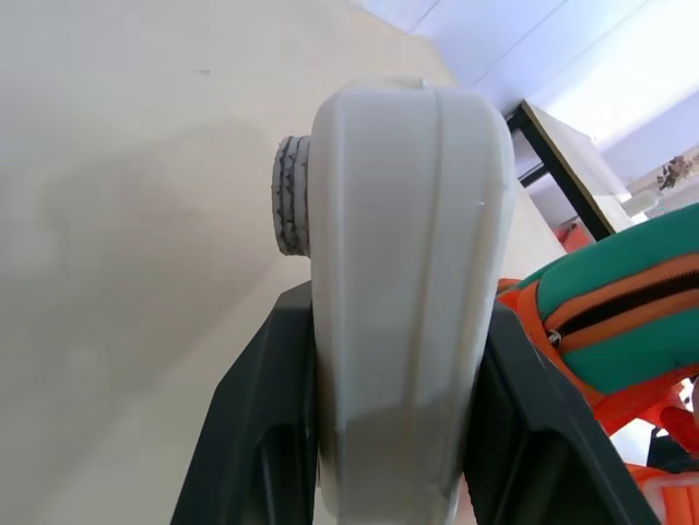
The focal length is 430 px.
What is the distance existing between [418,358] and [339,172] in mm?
29

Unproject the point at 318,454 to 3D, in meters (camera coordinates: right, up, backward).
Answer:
(-0.005, -0.033, -0.074)

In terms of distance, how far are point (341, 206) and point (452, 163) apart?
0.017m

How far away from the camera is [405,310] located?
0.202ft

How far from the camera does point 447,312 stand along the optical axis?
2.43 inches

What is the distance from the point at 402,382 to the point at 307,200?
3.2 centimetres

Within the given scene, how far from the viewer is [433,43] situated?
0.735 m

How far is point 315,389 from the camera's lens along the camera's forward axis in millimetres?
66

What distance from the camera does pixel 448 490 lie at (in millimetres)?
74

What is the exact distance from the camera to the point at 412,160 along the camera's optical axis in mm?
61

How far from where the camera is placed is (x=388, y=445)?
6.9cm

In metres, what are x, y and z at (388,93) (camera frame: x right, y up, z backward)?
(0.006, 0.025, -0.064)

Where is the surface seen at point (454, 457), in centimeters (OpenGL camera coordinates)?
(1.7, -3.2, -7.0)

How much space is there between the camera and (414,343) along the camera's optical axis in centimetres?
6.3

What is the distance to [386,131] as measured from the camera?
6.1cm

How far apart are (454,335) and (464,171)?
0.023 meters
